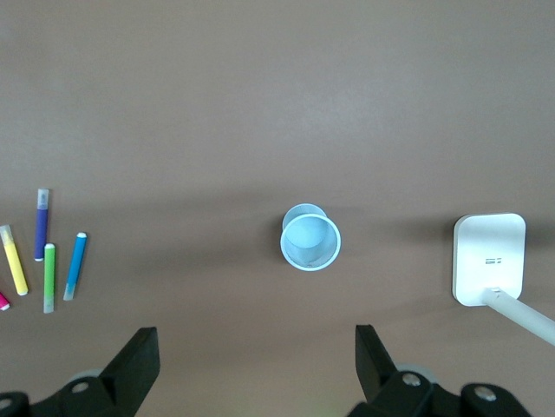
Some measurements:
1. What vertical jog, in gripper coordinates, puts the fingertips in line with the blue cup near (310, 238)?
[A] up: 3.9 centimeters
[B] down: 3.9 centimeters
B
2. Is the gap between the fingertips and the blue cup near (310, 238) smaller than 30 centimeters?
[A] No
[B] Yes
A
